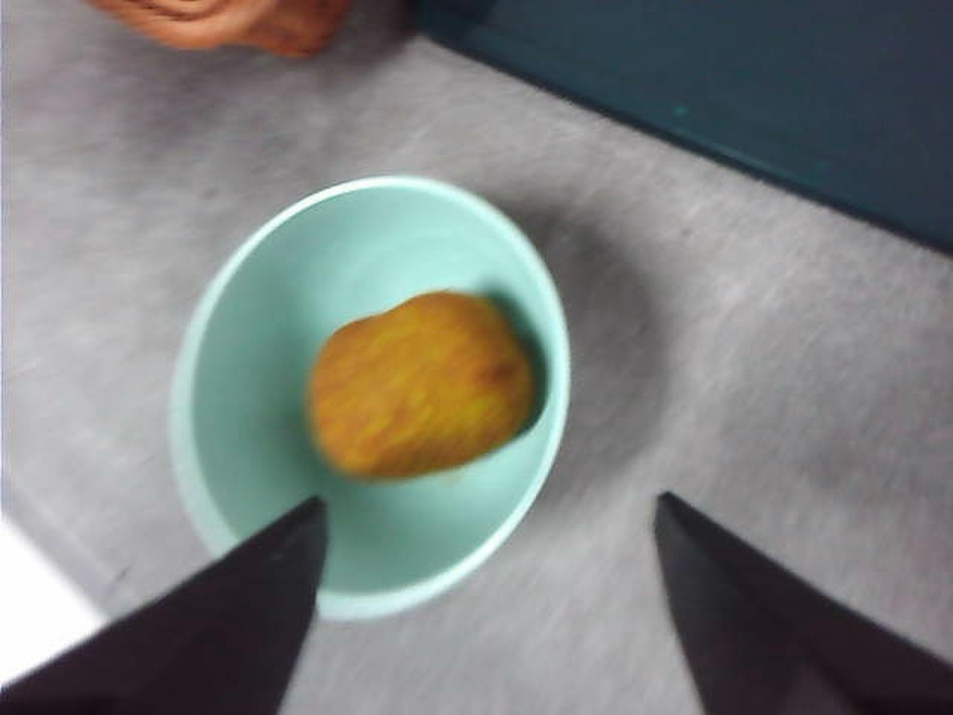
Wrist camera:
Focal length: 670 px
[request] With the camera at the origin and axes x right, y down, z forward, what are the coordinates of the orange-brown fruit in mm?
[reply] (-19, 9, 195)
